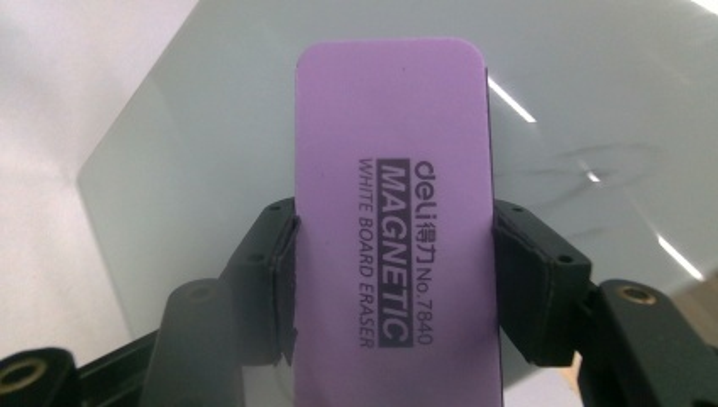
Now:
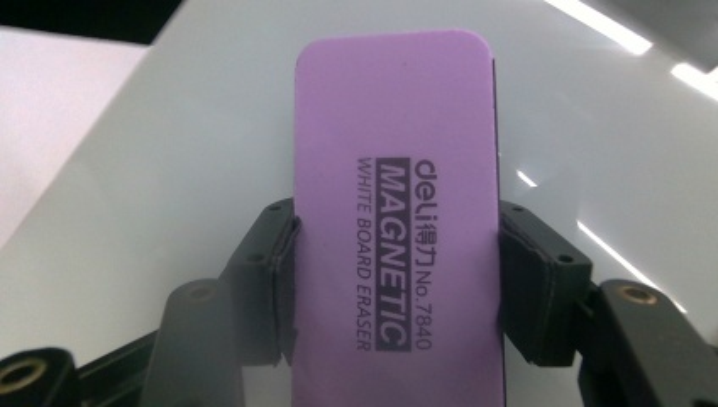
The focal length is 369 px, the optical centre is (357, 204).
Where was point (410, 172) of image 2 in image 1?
moved
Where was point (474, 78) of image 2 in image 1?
moved
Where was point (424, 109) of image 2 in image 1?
moved
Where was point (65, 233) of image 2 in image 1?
[160, 110]
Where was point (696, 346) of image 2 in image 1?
on the gripper
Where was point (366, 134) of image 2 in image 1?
moved
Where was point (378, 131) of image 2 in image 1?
moved
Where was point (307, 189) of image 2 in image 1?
moved
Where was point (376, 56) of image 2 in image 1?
moved
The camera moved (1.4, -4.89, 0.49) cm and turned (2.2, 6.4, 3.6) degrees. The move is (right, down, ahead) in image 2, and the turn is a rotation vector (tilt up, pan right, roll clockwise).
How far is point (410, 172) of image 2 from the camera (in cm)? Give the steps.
In image 1: it moved, so can't triangulate
Depth ~ 8.0 cm
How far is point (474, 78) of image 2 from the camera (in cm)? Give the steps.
In image 1: it moved, so can't triangulate
Depth ~ 8.1 cm
